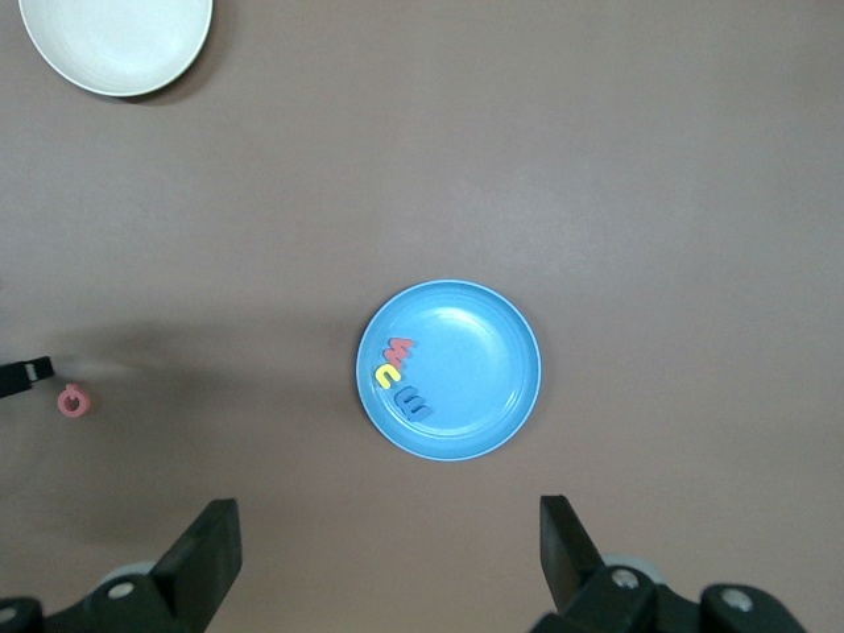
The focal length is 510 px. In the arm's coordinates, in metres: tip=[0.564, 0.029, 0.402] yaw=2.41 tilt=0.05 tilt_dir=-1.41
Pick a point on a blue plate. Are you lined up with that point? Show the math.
Blue plate: pixel (450, 372)
Going straight down, the gripper lands at: (426, 342)
Error right in the picture ≈ 0.026 m
Error up in the picture ≈ -0.033 m
Picture right, in the arm's axes = (cos(yaw), sin(yaw)) = (cos(2.41), sin(2.41)) = (-0.744, 0.668)
Picture up, in the arm's axes = (-sin(yaw), cos(yaw)) = (-0.668, -0.744)
Move = error right × picture right + error up × picture up = 0.026 × (-0.744, 0.668) + (-0.033) × (-0.668, -0.744) = (0.003, 0.042) m
Target = tip + move = (0.564, 0.029) + (0.003, 0.042) = (0.567, 0.071) m
Distance to move = √(0.003² + 0.042²) = 0.042 m
Lined up (within 0.02 m)? 0.042 ≥ 0.02, so no
